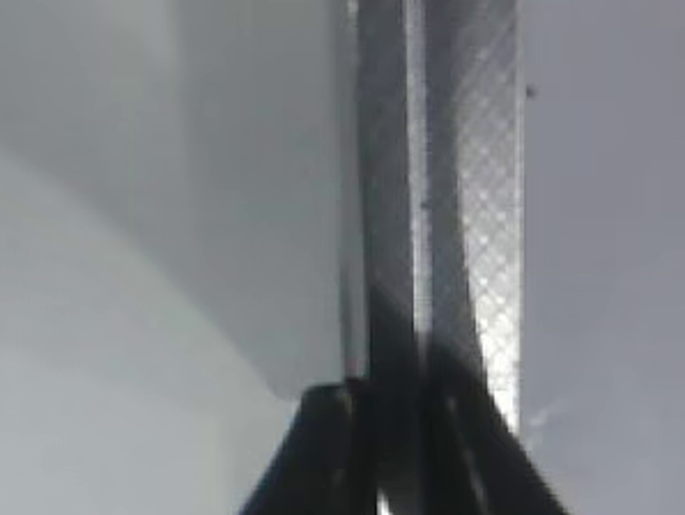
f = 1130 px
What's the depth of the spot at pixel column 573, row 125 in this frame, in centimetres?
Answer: 13.3
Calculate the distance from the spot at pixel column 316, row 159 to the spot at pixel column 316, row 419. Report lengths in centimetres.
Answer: 3.6
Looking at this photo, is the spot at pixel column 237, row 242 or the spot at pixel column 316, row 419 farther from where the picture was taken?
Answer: spot at pixel column 237, row 242
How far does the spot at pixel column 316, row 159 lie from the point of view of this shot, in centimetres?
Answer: 13.2
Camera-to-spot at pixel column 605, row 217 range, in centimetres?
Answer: 13.9
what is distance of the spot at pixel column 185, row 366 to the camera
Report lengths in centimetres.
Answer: 14.4
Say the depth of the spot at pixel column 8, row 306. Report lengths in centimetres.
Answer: 13.8
